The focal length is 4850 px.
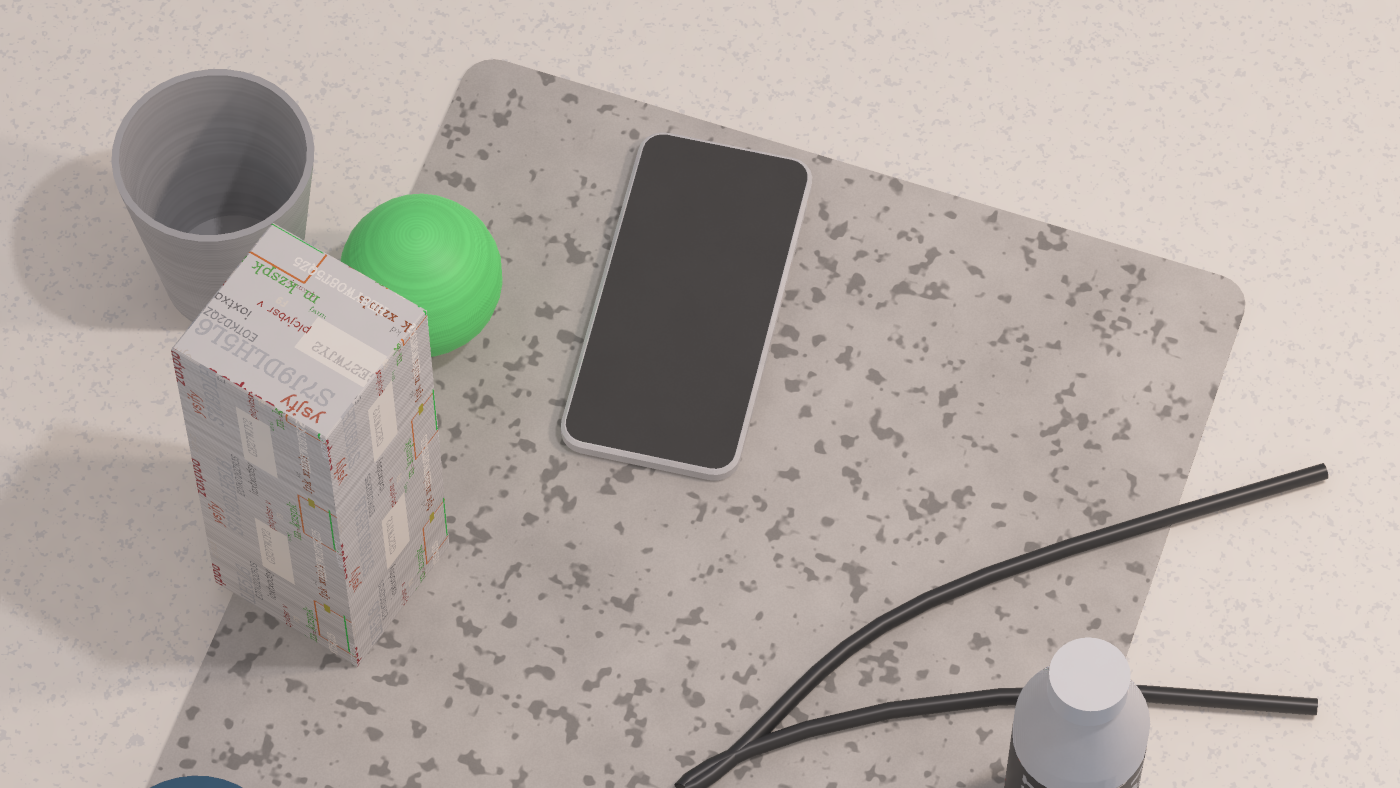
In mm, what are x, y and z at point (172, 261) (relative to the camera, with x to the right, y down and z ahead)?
(-212, -53, 1946)

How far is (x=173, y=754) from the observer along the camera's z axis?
1910 millimetres

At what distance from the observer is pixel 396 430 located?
1.82m

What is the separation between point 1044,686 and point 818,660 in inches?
5.95

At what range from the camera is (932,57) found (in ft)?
6.79

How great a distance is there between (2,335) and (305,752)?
231 millimetres

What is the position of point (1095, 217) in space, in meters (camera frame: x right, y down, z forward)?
(0.166, -0.074, 2.031)

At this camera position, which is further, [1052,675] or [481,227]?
[481,227]

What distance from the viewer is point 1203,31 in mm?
2076

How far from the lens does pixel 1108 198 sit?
2.04 meters

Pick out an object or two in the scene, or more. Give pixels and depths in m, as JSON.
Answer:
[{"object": "ball", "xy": [431, 263], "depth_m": 1.944}]

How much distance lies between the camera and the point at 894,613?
193.3 centimetres

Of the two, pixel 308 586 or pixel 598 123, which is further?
pixel 598 123

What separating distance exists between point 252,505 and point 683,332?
225 mm

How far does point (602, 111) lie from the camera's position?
2054 millimetres

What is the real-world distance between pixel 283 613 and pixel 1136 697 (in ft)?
1.15

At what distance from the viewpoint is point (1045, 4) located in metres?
2.08
